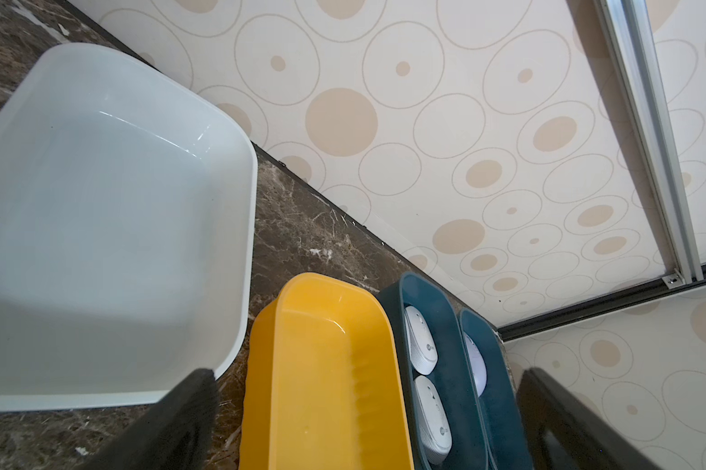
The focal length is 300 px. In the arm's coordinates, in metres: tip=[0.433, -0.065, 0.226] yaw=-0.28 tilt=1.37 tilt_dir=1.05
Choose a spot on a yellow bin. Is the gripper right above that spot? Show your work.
Yellow bin: at (325, 427)
Spot straight below the gripper: (116, 464)
Offset right in the picture: about 0.170 m
Offset up in the picture: about 0.045 m
Picture right, in the arm's axes = (cos(yaw), sin(yaw)) = (cos(-0.28), sin(-0.28)) = (0.961, -0.276)
Picture up, in the arm's axes = (-sin(yaw), cos(yaw)) = (0.276, 0.961)
Move = offset right * picture right + offset up * picture up = 0.170 * (0.961, -0.276) + 0.045 * (0.276, 0.961) = (0.176, -0.004) m
Goal = tip + move = (0.433, -0.065) + (0.176, -0.004) = (0.609, -0.069) m
Distance to move = sqrt(0.176^2 + (-0.004)^2) = 0.176 m
Lined up (within 0.02 m)? 0.176 >= 0.02, so no
